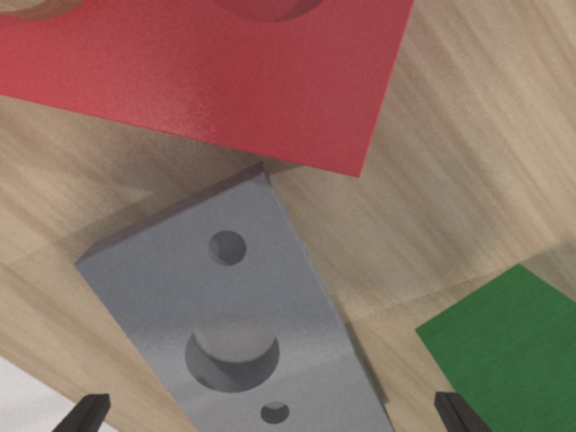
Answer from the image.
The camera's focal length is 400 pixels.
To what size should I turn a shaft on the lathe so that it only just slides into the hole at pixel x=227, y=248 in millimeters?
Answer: 12
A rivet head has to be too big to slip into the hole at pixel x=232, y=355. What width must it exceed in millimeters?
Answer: 32
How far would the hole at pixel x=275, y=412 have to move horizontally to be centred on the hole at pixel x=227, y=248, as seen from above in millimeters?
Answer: 68
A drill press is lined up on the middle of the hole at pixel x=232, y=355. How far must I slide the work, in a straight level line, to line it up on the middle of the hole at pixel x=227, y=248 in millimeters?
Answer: 40
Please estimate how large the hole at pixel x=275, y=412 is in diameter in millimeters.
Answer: 11
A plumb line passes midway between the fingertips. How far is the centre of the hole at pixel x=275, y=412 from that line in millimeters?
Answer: 37
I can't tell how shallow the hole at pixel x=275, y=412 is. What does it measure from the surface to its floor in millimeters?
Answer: 7
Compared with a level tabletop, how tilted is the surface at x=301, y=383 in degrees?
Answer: 0
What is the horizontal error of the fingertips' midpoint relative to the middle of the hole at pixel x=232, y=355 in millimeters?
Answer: 17
